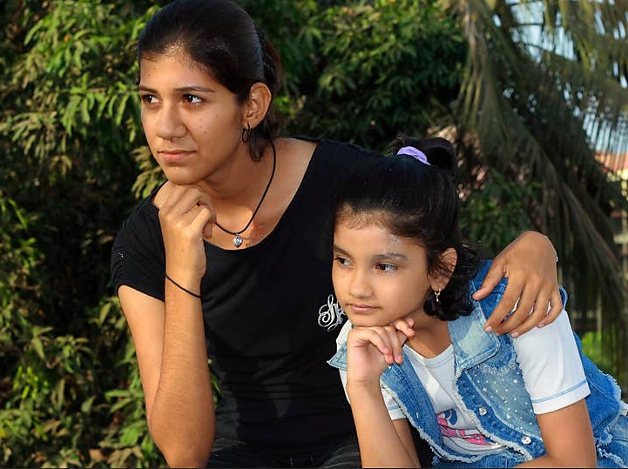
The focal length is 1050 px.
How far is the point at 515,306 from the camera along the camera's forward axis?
2026mm

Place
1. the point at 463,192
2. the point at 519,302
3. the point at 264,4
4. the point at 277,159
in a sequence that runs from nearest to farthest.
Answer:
the point at 519,302 < the point at 277,159 < the point at 264,4 < the point at 463,192

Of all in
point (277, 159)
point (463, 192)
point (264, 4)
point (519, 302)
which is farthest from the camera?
point (463, 192)

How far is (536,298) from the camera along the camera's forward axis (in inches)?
78.5

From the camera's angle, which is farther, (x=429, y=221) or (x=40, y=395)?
(x=40, y=395)

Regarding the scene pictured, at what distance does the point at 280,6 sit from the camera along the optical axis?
5930 mm

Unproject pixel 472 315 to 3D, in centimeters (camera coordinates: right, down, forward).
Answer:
(33, 17, 214)

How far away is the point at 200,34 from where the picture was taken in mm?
2175

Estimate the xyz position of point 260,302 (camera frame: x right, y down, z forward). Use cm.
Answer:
(-12, 15, 230)

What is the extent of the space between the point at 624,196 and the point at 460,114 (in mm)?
2402

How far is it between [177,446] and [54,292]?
4286mm

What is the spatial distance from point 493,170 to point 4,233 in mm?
3229

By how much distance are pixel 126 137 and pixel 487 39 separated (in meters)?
3.63

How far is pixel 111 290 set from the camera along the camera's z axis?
20.9ft

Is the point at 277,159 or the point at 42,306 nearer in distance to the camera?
the point at 277,159

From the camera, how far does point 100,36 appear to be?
5459mm

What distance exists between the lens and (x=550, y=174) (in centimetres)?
805

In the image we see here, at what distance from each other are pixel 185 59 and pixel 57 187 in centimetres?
455

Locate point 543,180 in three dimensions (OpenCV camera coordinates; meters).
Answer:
(1.76, -0.41, 7.96)

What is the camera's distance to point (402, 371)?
85.6 inches

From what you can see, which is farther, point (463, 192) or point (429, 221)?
point (463, 192)

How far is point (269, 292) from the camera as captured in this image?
2302 millimetres

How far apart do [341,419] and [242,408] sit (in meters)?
0.23
